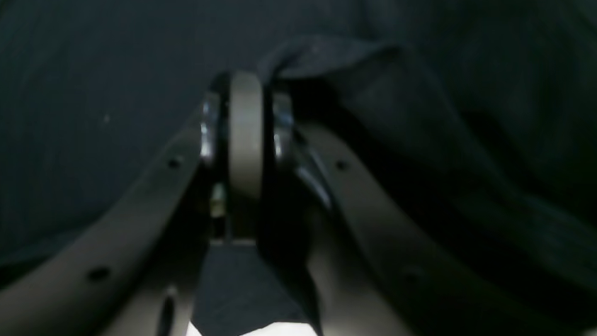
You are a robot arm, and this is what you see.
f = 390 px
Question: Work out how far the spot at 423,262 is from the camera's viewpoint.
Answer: Somewhere near 6 centimetres.

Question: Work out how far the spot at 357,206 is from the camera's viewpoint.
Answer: Somewhere near 7 centimetres.

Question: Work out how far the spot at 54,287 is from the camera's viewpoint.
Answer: Somewhere near 5 centimetres.

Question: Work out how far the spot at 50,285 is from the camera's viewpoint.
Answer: Somewhere near 5 centimetres.

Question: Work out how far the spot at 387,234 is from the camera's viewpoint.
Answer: Somewhere near 7 centimetres.

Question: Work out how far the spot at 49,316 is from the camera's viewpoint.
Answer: Somewhere near 5 centimetres.

